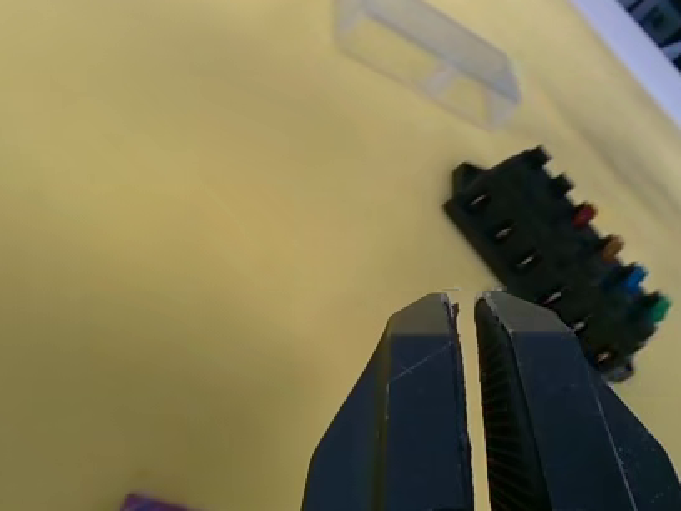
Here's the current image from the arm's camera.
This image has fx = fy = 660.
### How far away from the viewer does the spot at pixel [506, 314] sit (meters)?
Around 0.081m

### Which lies at a shorter distance from the camera: the spot at pixel [650, 171] or the spot at pixel [646, 490]?
The spot at pixel [646, 490]

### What's the as-the-crow-flies distance from the spot at pixel [628, 468] to the spot at pixel [212, 306] (meters)?
Around 0.132m

### dist the spot at pixel [533, 192] to the spot at pixel [444, 82] (meters)?
Around 0.076m

### Which is farther out, the spot at pixel [628, 468] or the spot at pixel [533, 192]?
The spot at pixel [533, 192]

### Range to the spot at pixel [444, 82] (meters)?
Around 0.301m

### Find the distance between the spot at pixel [650, 171] and the spot at pixel [646, 490]. Answer in meters.
Around 0.421m

### How far does the spot at pixel [212, 306] lie from the point of view of this shot (meters)?
Around 0.177m

